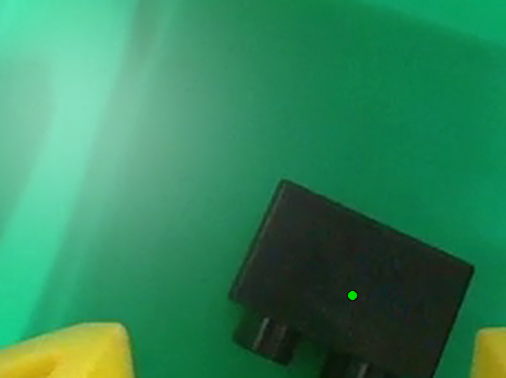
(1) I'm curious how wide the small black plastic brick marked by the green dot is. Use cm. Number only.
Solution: 2.0
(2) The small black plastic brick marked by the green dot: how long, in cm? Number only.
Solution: 3.1
